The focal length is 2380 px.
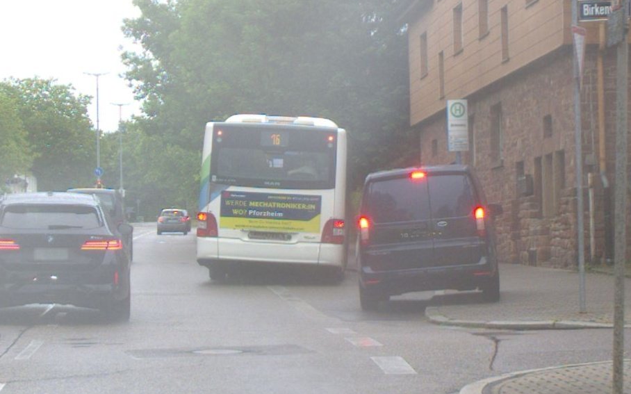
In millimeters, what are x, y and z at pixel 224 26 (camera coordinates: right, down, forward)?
(-2703, -5047, 70673)

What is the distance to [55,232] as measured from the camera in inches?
1043

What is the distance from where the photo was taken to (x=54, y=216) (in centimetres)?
2658

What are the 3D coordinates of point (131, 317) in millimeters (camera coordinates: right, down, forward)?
(-2063, 1354, 26708)

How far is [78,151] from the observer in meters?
26.6

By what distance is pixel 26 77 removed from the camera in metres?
26.5

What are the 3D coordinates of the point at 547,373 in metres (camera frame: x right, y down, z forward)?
(1.72, 1.30, 17.74)

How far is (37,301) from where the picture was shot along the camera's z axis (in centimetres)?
2656

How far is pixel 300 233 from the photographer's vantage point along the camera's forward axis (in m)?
40.3

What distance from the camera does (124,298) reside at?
26.6m

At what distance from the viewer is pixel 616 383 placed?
1668cm

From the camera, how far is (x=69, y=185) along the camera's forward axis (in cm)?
2652
